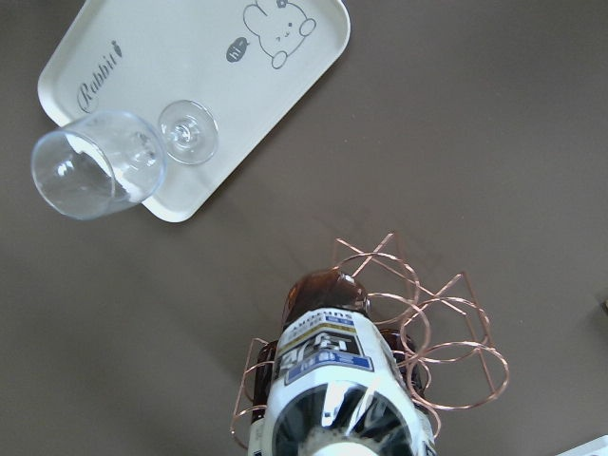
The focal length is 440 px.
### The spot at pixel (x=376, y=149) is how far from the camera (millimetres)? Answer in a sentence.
The range from the camera to the spot at pixel (x=376, y=149) is 447 mm.

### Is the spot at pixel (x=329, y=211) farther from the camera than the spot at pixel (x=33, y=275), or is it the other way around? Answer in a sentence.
Ranking the spot at pixel (x=329, y=211) and the spot at pixel (x=33, y=275) by depth, the farther comes out as the spot at pixel (x=33, y=275).

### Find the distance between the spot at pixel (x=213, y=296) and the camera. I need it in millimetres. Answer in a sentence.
The range from the camera to the spot at pixel (x=213, y=296) is 538 mm.

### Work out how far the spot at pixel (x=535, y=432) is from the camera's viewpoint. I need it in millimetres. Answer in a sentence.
Relative to the camera, the spot at pixel (x=535, y=432) sits at a depth of 528 mm.

